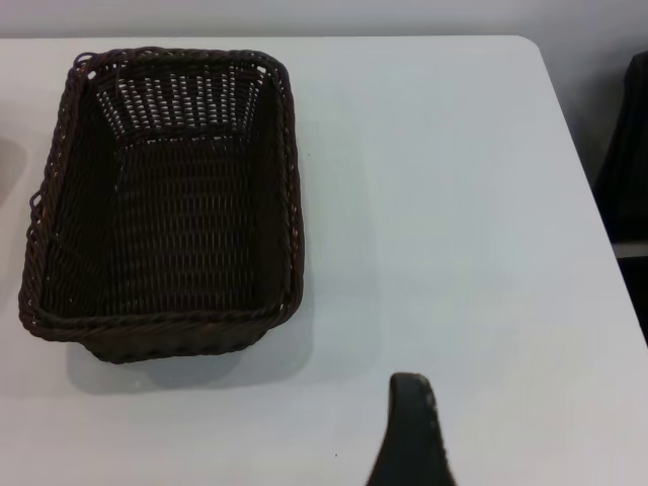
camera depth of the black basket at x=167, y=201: 0.63m
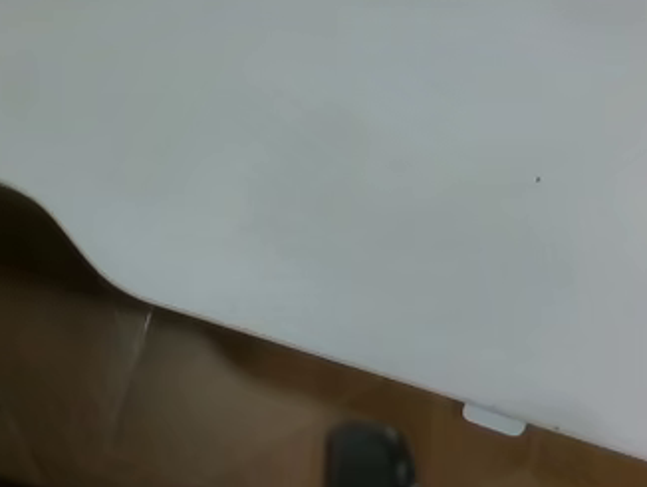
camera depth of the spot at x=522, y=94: 0.48m
